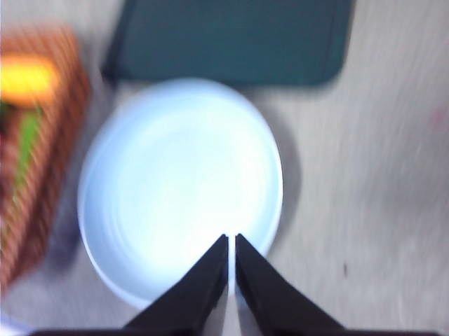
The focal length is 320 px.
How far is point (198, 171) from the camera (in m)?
0.299
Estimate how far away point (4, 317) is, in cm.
34.2
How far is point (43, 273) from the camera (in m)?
0.337
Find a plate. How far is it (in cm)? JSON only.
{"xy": [181, 171], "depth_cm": 30.6}
